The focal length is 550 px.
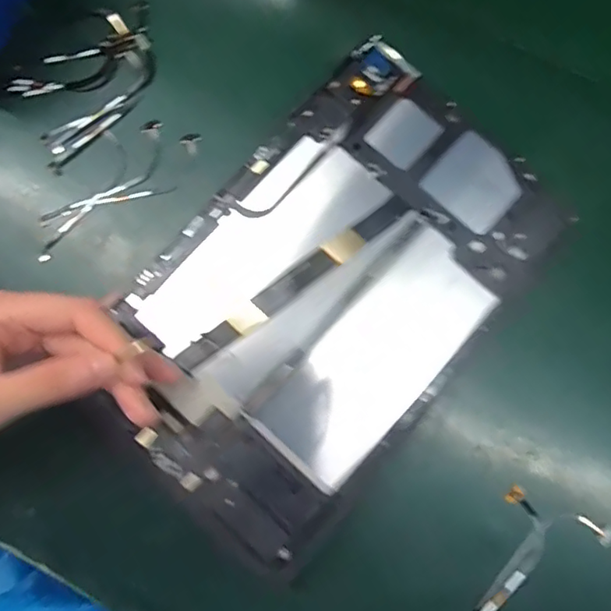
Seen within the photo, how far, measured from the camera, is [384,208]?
29.0 centimetres

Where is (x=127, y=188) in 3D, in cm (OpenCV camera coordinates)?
(-10.3, -6.7, 32.0)

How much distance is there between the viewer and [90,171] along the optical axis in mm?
323

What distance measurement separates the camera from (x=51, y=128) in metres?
0.33

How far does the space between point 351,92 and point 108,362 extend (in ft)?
0.61

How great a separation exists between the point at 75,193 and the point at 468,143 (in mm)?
222

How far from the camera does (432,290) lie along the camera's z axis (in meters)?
0.28

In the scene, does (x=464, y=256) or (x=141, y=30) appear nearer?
(x=464, y=256)

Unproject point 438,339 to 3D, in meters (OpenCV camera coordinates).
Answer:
(0.066, 0.017, 0.277)

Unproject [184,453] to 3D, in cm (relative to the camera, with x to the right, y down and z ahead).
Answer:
(-6.0, 7.3, 27.4)

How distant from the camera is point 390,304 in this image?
0.908ft

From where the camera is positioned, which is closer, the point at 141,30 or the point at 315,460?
the point at 315,460

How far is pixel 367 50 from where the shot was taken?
0.976ft

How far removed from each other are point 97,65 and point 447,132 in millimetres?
208

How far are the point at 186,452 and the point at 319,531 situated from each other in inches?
3.01

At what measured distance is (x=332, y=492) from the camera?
0.27 meters

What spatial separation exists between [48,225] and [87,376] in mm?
129

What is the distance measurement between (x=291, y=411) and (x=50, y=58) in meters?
0.25

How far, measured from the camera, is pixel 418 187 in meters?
0.29

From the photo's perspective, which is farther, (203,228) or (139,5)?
(139,5)

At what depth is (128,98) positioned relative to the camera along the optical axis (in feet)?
1.07
